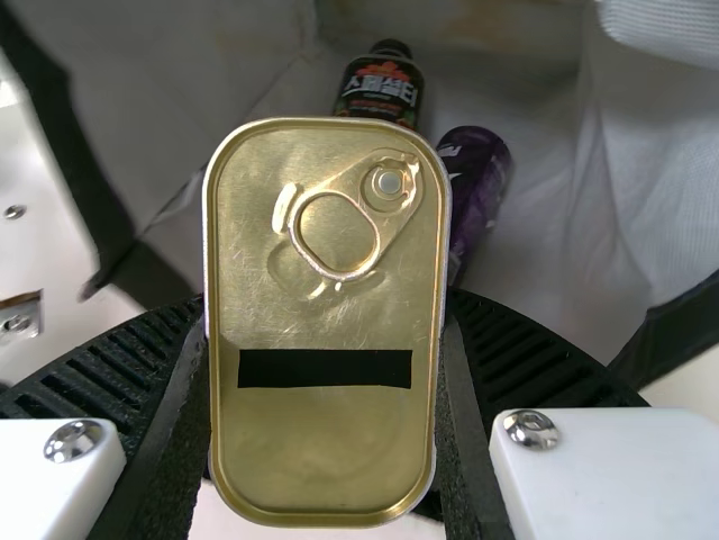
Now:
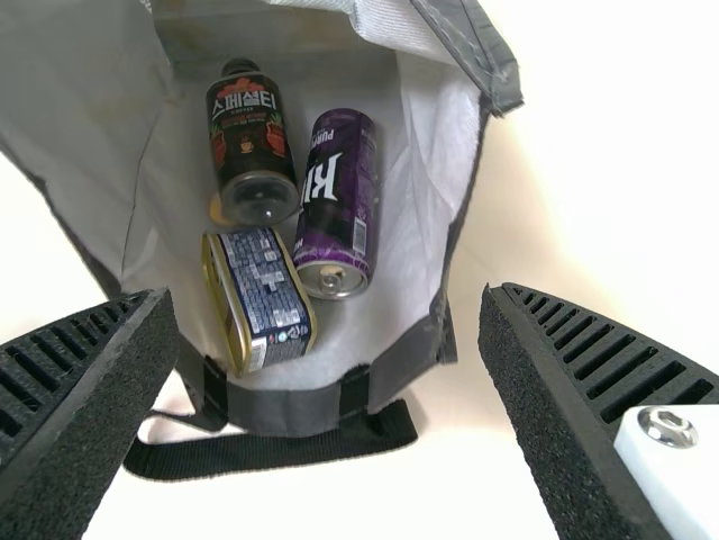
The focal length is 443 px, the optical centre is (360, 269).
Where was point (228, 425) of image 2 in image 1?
hidden
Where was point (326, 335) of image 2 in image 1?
hidden
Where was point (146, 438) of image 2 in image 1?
hidden
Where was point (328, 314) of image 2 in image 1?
hidden
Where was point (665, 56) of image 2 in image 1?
out of view
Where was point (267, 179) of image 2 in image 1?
hidden
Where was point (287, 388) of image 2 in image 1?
hidden
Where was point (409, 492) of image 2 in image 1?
out of view
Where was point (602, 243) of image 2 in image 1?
out of view
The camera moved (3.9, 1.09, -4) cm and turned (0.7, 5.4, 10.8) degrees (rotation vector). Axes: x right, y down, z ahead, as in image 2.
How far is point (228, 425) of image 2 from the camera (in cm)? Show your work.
In image 1: hidden, so can't triangulate
Estimated depth ≈ 28.9 cm
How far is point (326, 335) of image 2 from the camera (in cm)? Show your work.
In image 1: hidden, so can't triangulate
Estimated depth ≈ 32.3 cm
